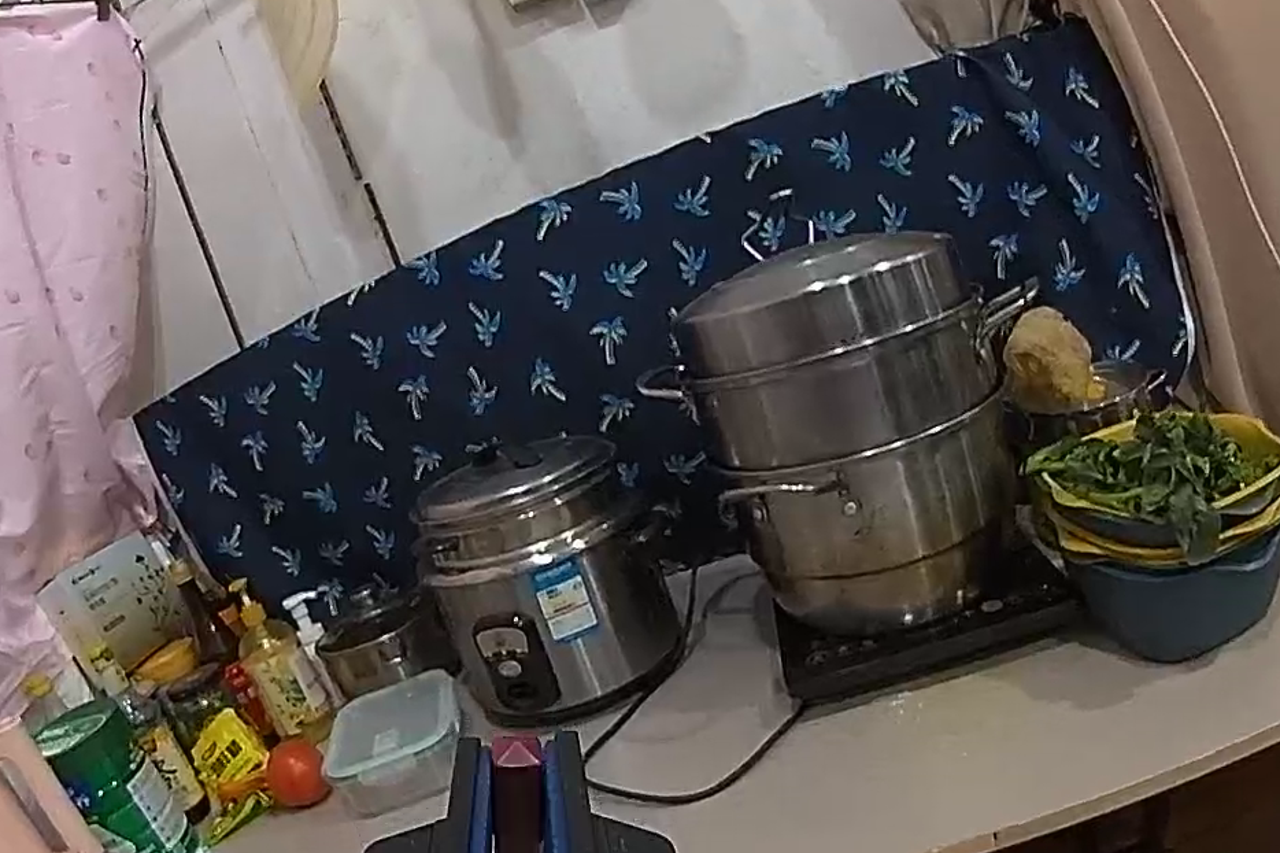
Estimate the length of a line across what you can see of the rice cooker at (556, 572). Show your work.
Physical size ≈ 23.3 cm
Endpoints: (445, 619), (653, 533)
Size in the image = √((653 − 445)² + (619 − 533)²) = 225 px
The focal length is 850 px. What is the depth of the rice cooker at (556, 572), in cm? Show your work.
Distance from the camera = focal length × physical size ÷ size in the image = 850 × 23.3 ÷ 225 = 88.0 cm
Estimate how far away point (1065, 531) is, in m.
0.593
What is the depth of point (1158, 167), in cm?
69.4
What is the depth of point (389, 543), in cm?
122.0
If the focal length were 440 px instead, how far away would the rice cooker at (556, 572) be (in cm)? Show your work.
Distance from the camera = focal length × physical size ÷ size in the image = 440 × 23.3 ÷ 225 = 45.6 cm
